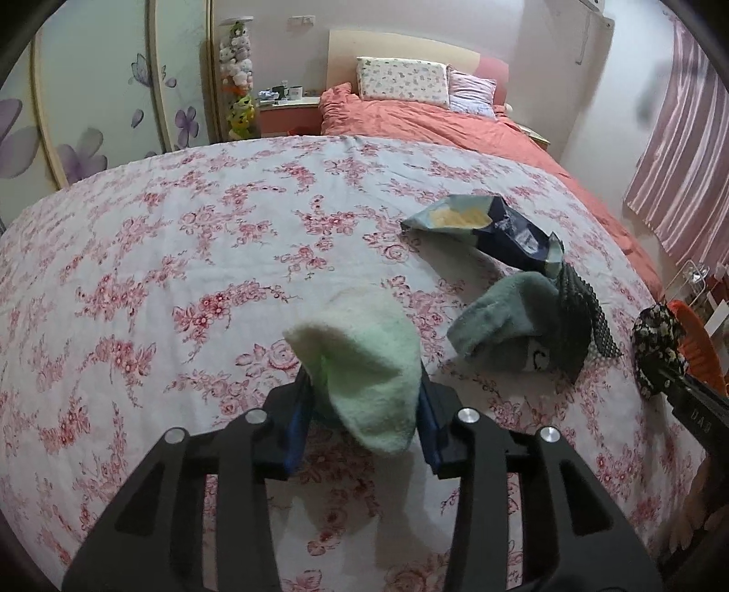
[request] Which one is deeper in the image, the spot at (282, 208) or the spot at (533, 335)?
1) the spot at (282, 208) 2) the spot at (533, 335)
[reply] 1
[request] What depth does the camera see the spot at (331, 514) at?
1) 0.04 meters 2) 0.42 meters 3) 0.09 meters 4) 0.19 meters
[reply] 3
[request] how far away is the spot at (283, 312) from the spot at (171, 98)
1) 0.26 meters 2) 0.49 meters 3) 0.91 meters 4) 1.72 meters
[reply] 4
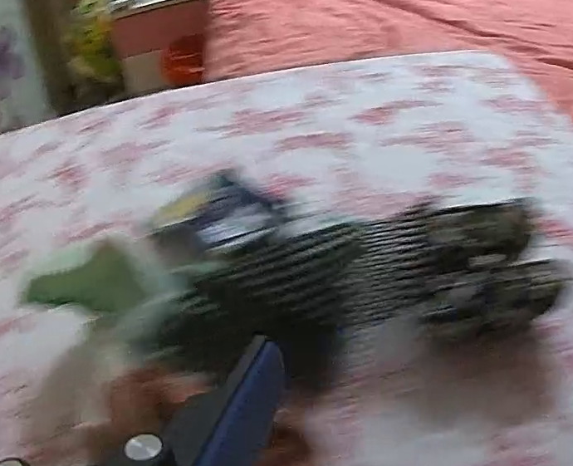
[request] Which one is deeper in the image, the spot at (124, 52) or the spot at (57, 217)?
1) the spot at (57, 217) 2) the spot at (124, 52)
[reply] 2
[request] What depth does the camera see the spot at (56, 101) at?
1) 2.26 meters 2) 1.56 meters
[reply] 1
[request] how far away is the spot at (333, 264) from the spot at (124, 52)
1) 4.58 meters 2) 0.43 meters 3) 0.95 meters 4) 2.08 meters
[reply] 4
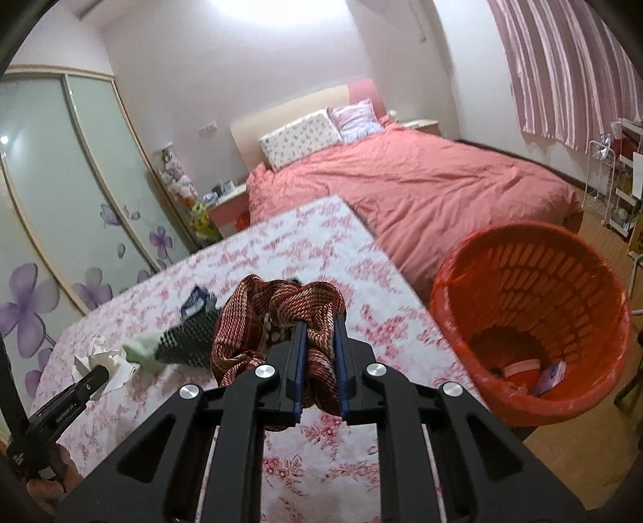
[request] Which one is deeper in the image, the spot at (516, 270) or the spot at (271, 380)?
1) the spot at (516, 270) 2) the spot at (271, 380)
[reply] 1
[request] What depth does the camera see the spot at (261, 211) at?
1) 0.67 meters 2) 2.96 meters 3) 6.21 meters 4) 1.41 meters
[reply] 4
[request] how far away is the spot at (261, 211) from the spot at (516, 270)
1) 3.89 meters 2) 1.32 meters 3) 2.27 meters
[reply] 2
